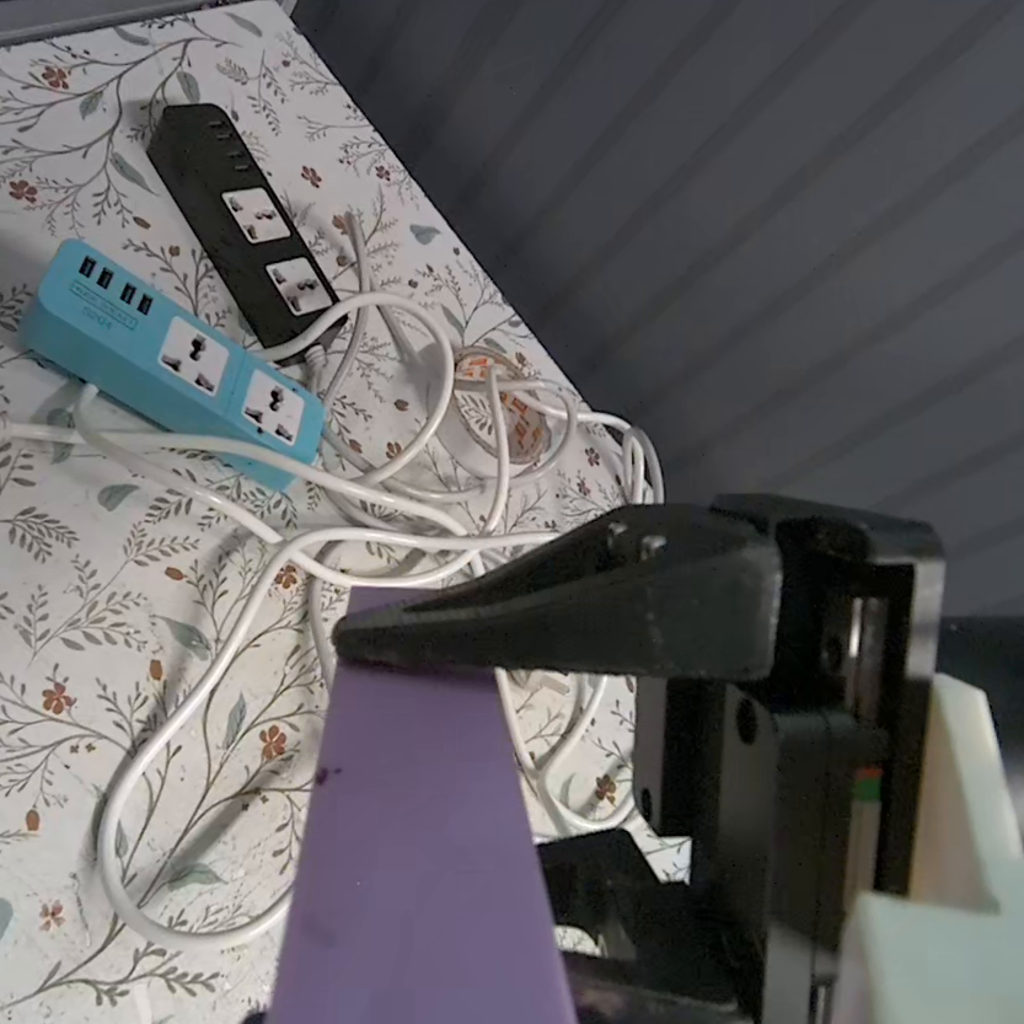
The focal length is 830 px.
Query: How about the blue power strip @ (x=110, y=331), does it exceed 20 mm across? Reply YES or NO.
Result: YES
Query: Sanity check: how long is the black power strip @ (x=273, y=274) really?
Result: About 154 mm
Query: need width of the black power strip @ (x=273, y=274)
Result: About 57 mm
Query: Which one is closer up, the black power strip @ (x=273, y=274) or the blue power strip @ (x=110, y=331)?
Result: The blue power strip
